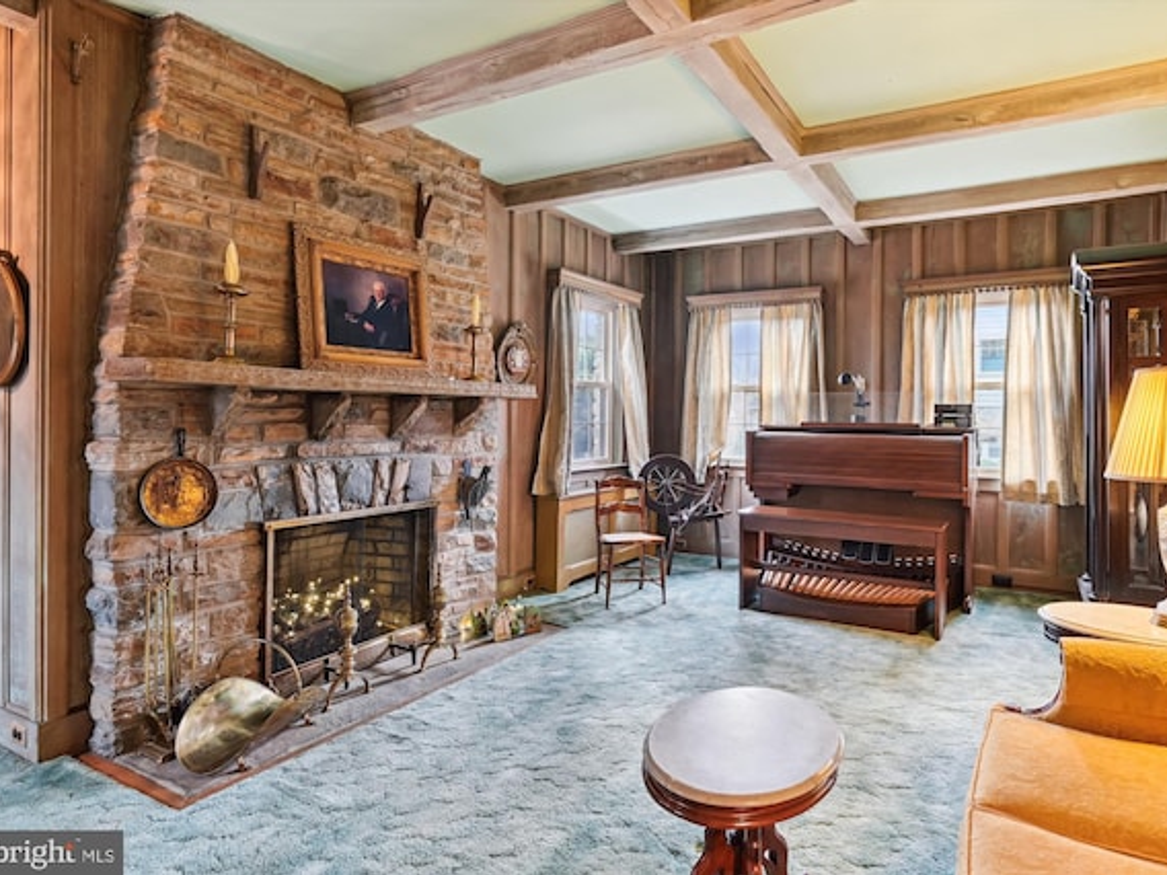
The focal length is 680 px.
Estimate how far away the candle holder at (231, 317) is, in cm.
283.4
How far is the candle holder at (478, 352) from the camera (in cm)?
421.1
